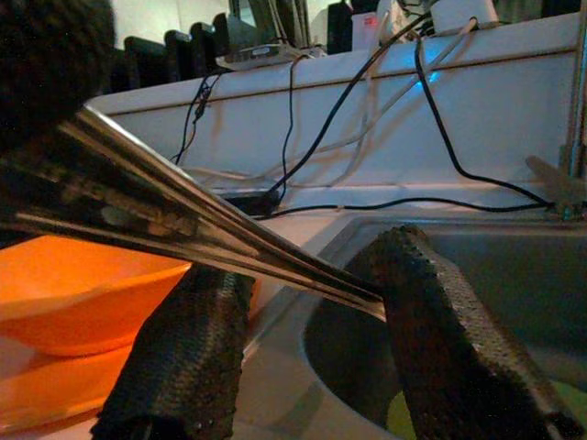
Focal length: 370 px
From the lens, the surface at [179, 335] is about 2.4 inches away.
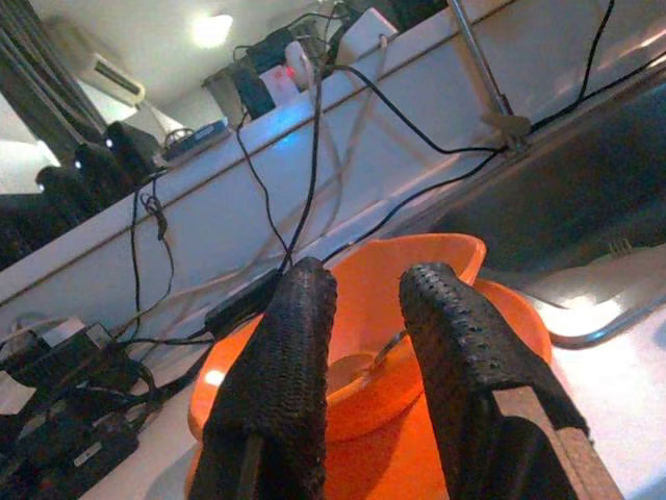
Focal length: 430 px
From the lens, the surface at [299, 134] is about 24.2 inches away.
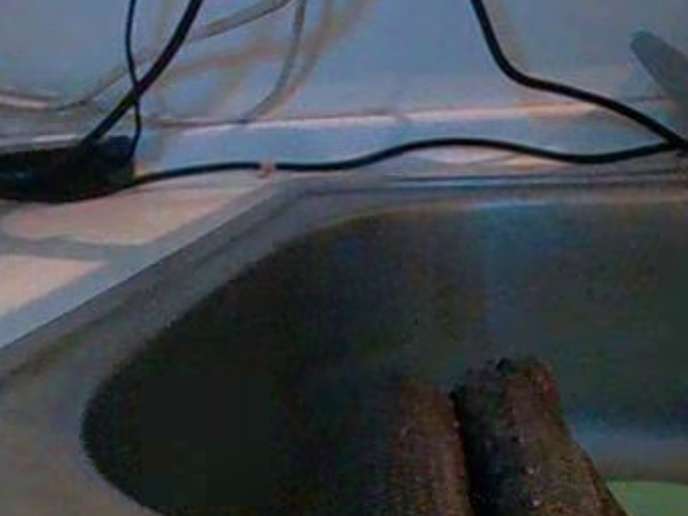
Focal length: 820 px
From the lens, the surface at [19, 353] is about 10.6 inches away.
